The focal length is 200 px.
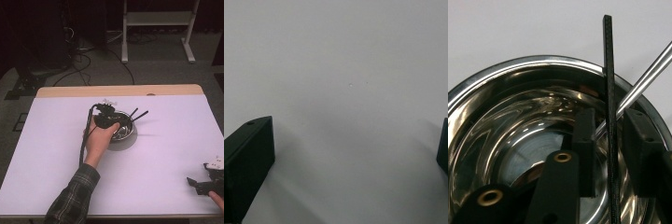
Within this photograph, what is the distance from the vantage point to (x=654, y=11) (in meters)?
0.26

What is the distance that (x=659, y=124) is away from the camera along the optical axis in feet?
0.40

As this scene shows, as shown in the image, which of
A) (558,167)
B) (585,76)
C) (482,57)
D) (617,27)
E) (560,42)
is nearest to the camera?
(558,167)

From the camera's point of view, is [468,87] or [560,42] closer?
[468,87]

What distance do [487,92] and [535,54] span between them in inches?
3.53

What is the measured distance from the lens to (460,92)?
0.11 m

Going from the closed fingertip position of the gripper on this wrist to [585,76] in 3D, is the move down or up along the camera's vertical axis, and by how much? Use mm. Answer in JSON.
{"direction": "up", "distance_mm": 31}

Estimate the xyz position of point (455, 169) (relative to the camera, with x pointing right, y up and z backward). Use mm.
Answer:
(-53, -29, -111)

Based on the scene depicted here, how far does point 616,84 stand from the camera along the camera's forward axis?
0.13 metres

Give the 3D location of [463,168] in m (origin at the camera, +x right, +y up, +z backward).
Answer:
(-0.051, -0.030, -0.117)

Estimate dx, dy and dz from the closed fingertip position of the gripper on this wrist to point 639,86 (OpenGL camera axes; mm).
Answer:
(25, 23, -16)

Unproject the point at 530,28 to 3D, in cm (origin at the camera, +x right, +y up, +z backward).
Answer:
(-2.9, 8.6, -21.3)

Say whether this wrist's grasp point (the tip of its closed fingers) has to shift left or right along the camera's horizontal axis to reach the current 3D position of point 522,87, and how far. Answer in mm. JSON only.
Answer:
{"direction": "left", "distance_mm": 51}

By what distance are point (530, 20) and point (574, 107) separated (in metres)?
0.12

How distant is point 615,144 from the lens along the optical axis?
9.0 cm

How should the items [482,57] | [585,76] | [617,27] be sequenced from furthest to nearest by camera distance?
[617,27]
[482,57]
[585,76]

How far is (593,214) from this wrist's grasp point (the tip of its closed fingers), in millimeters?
55

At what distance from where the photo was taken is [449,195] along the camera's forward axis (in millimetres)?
104

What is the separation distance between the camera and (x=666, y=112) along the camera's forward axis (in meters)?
0.19

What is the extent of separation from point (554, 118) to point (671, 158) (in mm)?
98

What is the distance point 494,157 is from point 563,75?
0.07 meters

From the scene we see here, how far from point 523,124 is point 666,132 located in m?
0.10

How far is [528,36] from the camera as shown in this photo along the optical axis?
0.682ft

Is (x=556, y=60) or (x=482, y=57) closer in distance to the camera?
(x=556, y=60)

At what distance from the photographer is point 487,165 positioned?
131 millimetres

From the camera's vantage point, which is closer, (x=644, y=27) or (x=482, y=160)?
(x=482, y=160)

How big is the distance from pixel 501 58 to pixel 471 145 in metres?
0.10
